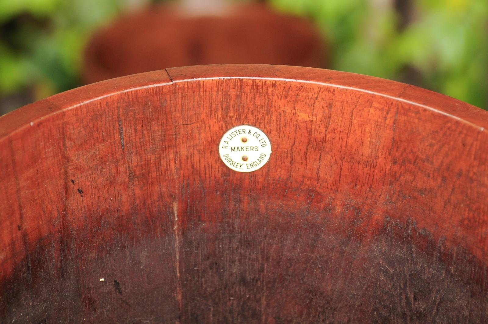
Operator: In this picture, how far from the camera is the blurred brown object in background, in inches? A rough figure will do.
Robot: 48
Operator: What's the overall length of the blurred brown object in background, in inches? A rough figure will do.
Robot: 13
